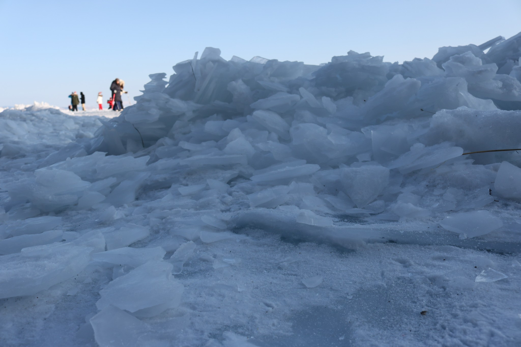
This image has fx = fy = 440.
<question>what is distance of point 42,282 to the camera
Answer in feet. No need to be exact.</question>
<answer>5 ft</answer>
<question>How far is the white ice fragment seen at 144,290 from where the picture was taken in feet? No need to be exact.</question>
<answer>5 ft</answer>
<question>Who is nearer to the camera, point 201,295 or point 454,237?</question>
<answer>point 201,295</answer>
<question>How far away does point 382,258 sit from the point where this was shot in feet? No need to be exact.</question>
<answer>6 ft</answer>
